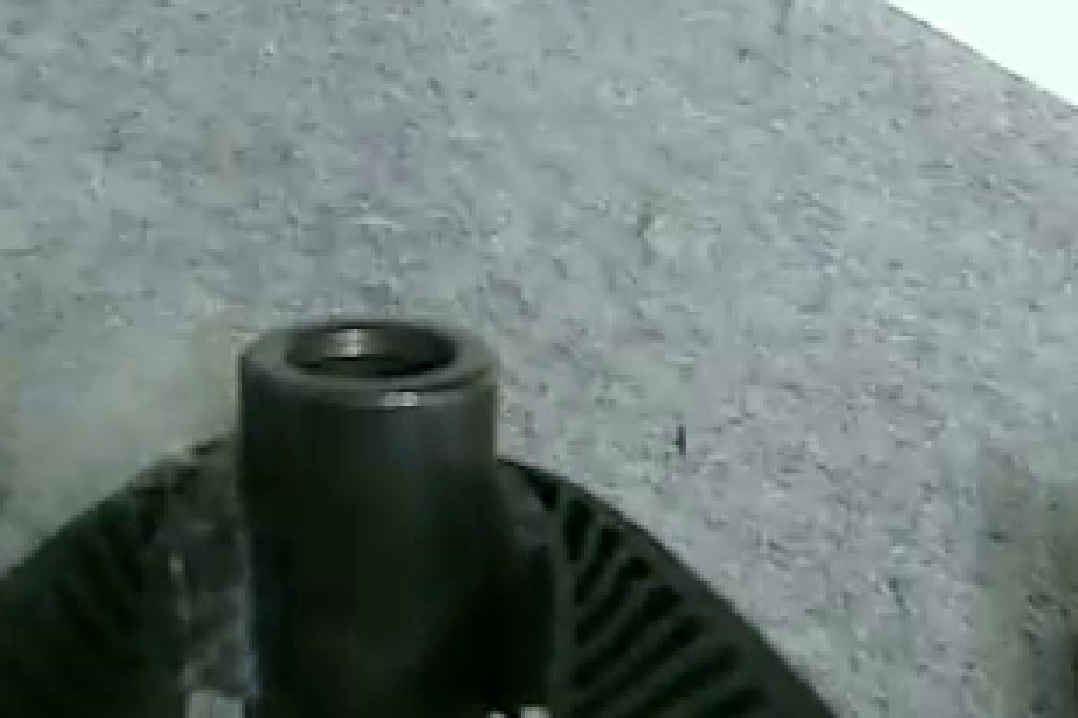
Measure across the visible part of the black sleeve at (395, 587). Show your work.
Actual size ~ 2.1 cm
Edges: (251, 595), (534, 581)
Size in pixels = sqrt((534 - 251)**2 + (595 - 581)**2) = 283 px
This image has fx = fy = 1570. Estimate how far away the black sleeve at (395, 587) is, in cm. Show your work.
Depth = focal length * actual size / size in pixels = 1570 * 2.1 / 283 = 11.7 cm
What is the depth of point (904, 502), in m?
0.300
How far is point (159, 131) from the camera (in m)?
0.313
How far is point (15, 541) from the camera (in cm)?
23.3
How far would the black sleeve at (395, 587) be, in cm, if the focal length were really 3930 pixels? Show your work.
Depth = focal length * actual size / size in pixels = 3930 * 2.1 / 283 = 29.2 cm
